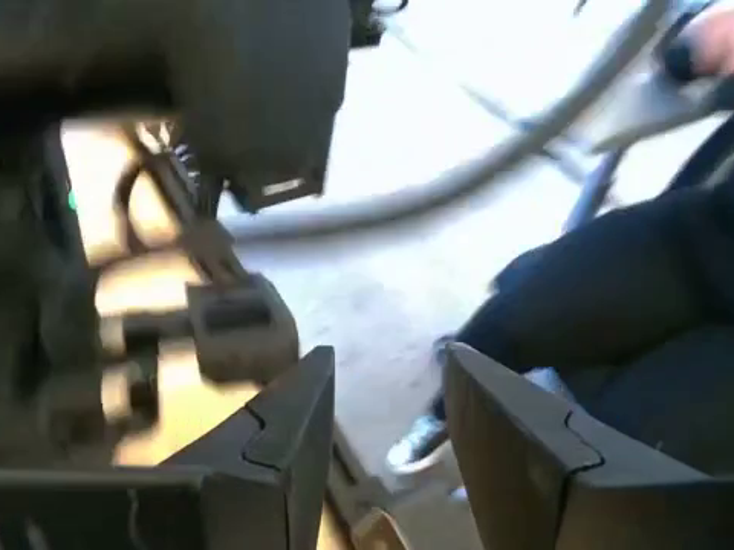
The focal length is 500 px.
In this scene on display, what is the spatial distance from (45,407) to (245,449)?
0.068m

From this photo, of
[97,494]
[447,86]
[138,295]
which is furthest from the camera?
[447,86]

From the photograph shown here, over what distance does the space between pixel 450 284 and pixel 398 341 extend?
0.264 m

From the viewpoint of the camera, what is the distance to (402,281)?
1402 millimetres

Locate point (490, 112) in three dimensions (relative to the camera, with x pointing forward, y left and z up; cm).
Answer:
(215.3, -51.6, 69.2)

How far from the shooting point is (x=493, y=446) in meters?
0.079

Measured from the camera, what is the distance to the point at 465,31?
2661mm

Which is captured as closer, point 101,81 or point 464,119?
point 101,81

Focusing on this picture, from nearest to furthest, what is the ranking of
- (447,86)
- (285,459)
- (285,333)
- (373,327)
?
(285,459) → (285,333) → (373,327) → (447,86)

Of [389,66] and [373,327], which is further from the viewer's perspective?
[389,66]

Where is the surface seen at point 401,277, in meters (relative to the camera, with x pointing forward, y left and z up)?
(1.414, -0.093, -0.007)

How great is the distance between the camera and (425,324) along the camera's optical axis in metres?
1.320

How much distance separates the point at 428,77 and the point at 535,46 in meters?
0.789

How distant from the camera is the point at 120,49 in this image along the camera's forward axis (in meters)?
0.091

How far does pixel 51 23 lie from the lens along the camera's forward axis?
8.8 cm

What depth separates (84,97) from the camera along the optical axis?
99 millimetres

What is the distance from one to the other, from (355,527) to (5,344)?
16.2 centimetres

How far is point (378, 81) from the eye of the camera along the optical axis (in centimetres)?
216.5

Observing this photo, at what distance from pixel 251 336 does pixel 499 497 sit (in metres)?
0.108

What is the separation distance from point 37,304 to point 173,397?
0.145 metres

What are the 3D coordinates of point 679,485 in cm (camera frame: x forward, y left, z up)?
(4.3, -2.6, -1.8)

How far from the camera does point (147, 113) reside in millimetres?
102

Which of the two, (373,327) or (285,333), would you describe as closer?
(285,333)
